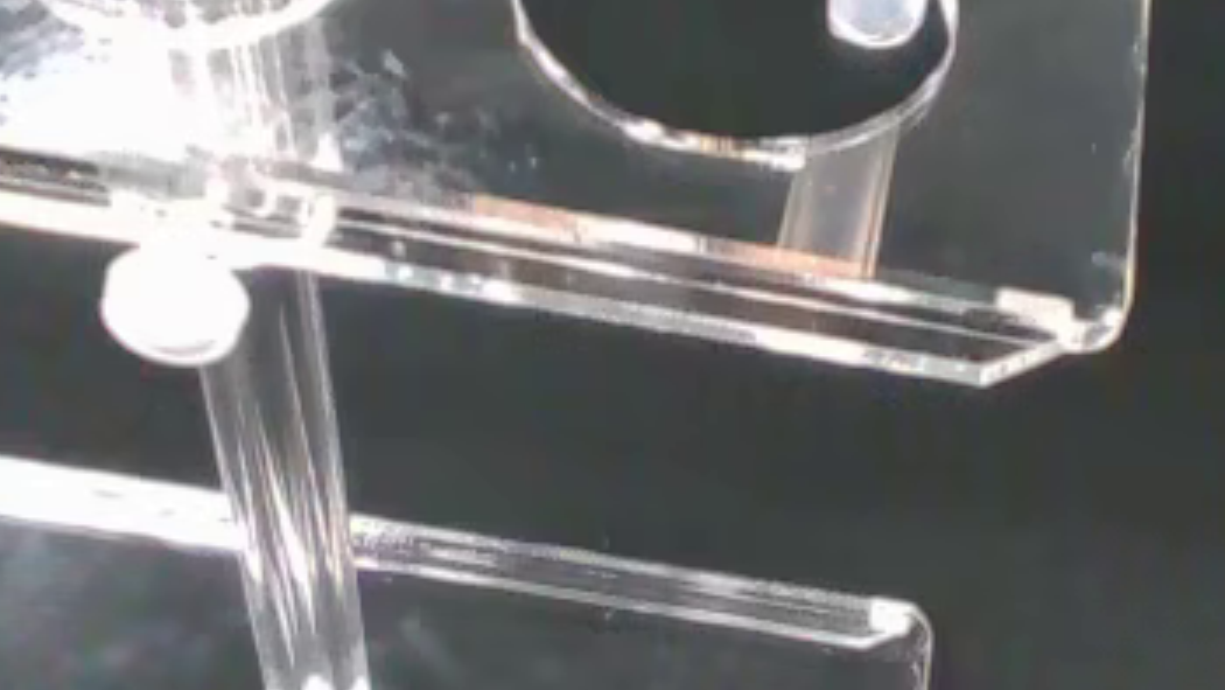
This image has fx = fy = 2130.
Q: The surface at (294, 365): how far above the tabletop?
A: approximately 11.9 cm
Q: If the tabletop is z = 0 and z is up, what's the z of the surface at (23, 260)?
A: approximately 0.0 cm
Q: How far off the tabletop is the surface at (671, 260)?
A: approximately 18.3 cm
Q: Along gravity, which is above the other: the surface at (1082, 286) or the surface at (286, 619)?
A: the surface at (1082, 286)
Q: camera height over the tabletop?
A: approximately 33.7 cm
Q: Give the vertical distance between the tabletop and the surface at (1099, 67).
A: approximately 18.5 cm
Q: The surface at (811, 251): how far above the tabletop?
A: approximately 18.5 cm
